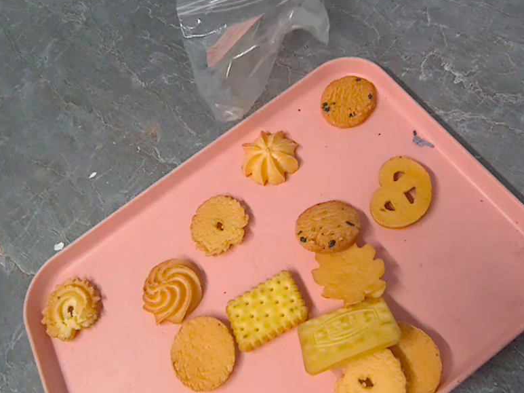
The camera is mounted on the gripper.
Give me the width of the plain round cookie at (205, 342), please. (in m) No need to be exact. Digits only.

0.04

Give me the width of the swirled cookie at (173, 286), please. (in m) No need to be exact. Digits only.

0.04

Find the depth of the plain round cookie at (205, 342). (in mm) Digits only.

287

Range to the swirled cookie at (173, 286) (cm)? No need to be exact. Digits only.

30

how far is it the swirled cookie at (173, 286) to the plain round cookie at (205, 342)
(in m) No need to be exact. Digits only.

0.04

